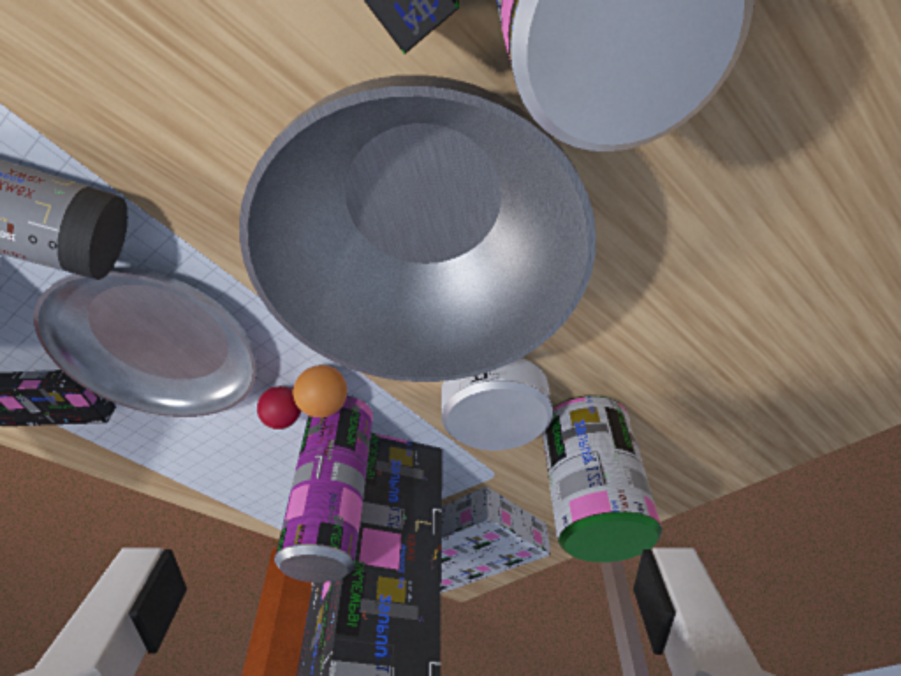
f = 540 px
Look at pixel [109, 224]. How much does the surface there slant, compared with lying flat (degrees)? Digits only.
90

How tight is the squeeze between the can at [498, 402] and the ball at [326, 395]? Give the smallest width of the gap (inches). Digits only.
2.9

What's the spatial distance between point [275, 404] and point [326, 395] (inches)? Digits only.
1.9

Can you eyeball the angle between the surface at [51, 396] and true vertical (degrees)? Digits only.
89

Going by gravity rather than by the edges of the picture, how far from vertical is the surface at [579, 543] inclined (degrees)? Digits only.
90

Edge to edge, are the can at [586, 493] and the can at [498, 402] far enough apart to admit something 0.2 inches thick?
yes

